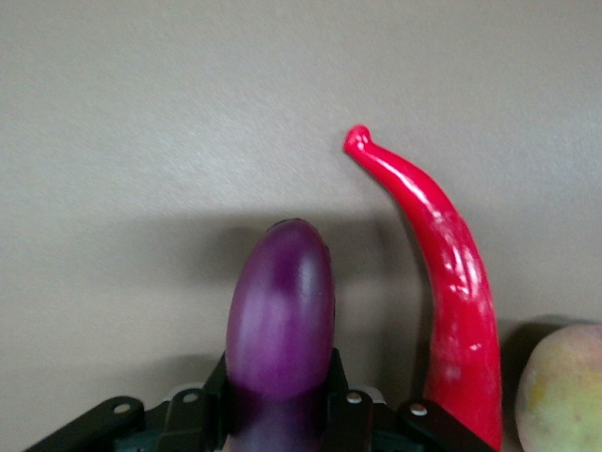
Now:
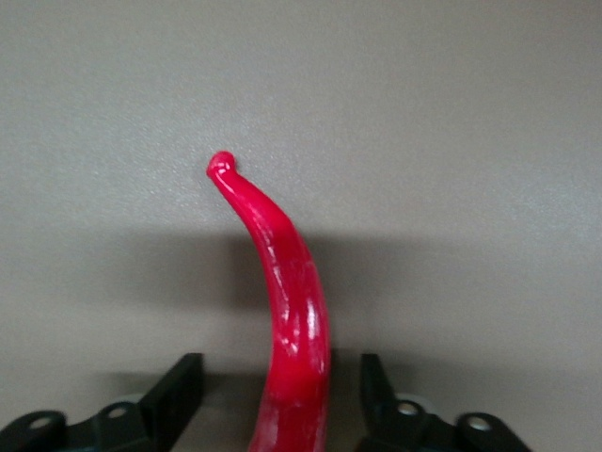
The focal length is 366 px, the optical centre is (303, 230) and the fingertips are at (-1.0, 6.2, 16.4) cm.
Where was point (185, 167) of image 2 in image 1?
[323, 144]
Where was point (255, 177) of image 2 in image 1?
[389, 145]
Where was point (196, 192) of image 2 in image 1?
[336, 168]
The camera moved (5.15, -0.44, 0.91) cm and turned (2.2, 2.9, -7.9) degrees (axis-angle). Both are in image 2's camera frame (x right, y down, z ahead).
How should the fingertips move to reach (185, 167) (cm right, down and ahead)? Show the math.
Match in image 1: (323, 144)
Lens distortion: small
With the camera's turn undone = (323, 144) rotated by (-2.2, -2.9, 7.9) degrees = (315, 161)
Parallax in x = 315 - 185 = 130 px
Pixels from centre = 315 - 303 = 12 px
Depth = (focal length · move right - pixels from centre · move ahead) / parallax = (366 · 5.15 - 12 · 0.91) / 130 = (1884.9 - 10.92) / 130 = 1873.98 / 130 = 14.4 cm
Right of the camera = (x - centre x) · depth / focal length = (185 - 303) · 14.4 / 366 = -4.6 cm
Down from the camera = (y - centre y) · depth / focal length = (167 - 230) · 14.4 / 366 = -2.5 cm
Offset = (right, down, depth) - fingertips = (-4.6, -2.5, 14.4) - (-1.0, 6.2, 16.4) = (-3.6, -8.7, -2.0) cm
Between the fingers? no
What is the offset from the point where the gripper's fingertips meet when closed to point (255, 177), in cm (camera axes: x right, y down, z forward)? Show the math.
Match in image 1: (389, 145)
Lens distortion: small
With the camera's turn undone = (389, 145) rotated by (-2.2, -2.9, 7.9) degrees = (379, 172)
Parallax in x = 379 - 255 = 124 px
Pixels from centre = 379 - 303 = 76 px
Depth = (focal length · move right - pixels from centre · move ahead) / parallax = (366 · 5.15 - 76 · 0.91) / 124 = (1884.9 - 69.16) / 124 = 1815.74 / 124 = 14.6 cm
Right of the camera = (x - centre x) · depth / focal length = (255 - 303) · 14.6 / 366 = -1.9 cm
Down from the camera = (y - centre y) · depth / focal length = (177 - 230) · 14.6 / 366 = -2.1 cm
Offset = (right, down, depth) - fingertips = (-1.9, -2.1, 14.6) - (-1.0, 6.2, 16.4) = (-0.9, -8.3, -1.8) cm
Between the fingers? no
